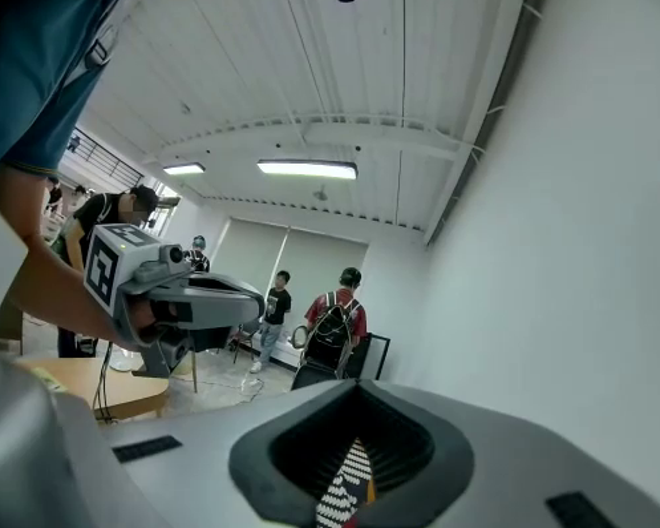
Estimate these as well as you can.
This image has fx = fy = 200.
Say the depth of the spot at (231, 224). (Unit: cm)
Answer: ~438.5 cm
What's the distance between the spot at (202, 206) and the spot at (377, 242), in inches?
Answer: ~172.1 in
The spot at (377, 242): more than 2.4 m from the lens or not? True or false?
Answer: True
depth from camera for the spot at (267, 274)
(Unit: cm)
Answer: ~376.5 cm
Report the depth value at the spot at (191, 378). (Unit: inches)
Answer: ~68.6 in
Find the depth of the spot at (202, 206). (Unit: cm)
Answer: ~467.0 cm
